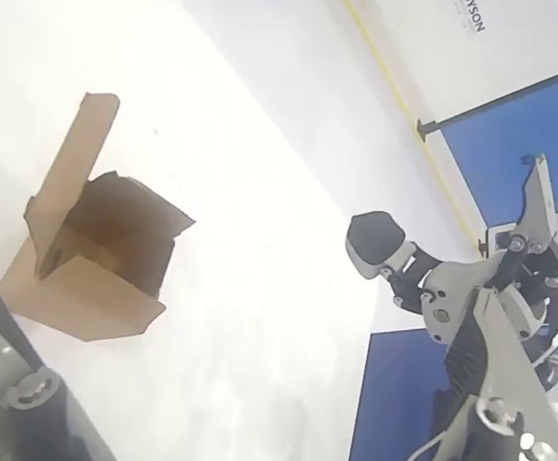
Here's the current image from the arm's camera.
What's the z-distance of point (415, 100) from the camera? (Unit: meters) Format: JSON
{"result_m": 3.25}
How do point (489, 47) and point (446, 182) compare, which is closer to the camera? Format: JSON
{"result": "point (489, 47)"}
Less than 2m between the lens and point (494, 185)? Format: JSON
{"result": false}
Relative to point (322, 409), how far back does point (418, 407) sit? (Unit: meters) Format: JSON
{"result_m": 0.09}
